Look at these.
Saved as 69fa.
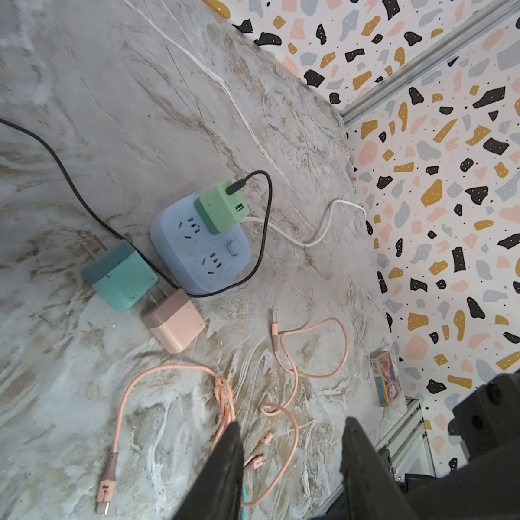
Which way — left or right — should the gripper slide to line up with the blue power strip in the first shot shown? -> left
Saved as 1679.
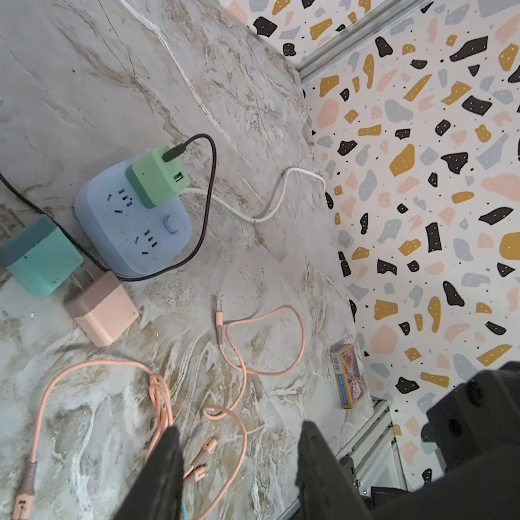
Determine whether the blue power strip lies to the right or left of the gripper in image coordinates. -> left
